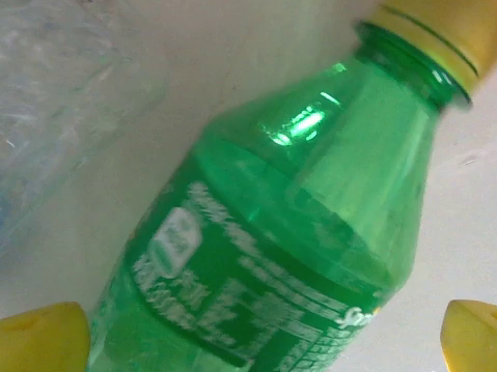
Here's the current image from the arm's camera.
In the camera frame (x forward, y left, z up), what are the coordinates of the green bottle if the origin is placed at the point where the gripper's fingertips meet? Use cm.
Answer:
(-1.8, -0.1, 2.2)
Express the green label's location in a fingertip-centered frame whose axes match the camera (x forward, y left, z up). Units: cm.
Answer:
(-1.6, 0.6, 1.2)
